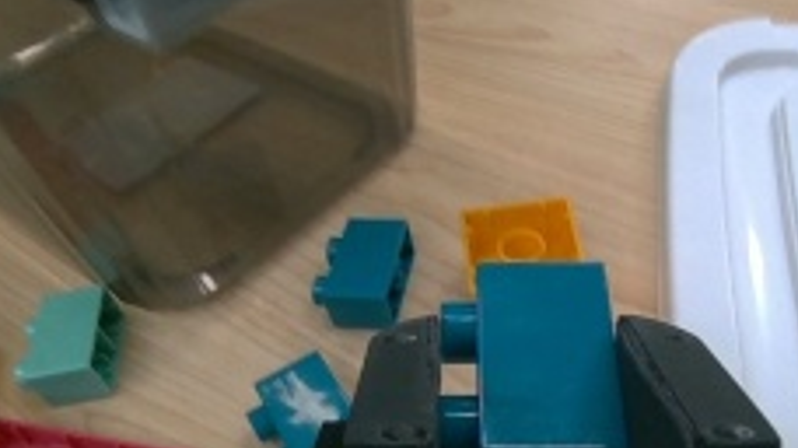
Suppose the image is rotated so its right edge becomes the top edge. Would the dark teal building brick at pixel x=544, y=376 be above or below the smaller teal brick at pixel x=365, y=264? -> above
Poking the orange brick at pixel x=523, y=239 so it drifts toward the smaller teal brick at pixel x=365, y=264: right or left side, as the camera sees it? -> right
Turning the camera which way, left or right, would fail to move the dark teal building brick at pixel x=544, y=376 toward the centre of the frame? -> left
